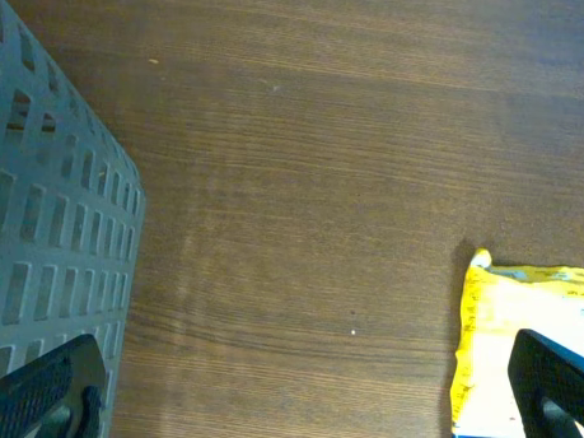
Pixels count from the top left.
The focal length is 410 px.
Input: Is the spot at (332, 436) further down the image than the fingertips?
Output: Yes
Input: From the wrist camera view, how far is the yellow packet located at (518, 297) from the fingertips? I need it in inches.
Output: 12in
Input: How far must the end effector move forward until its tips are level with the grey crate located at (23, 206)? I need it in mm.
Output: 104mm
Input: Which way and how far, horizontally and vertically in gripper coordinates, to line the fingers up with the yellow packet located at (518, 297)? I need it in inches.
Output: 7in right and 6in down
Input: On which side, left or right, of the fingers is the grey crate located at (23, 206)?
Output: Left
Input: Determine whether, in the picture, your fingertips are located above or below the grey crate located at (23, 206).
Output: Below
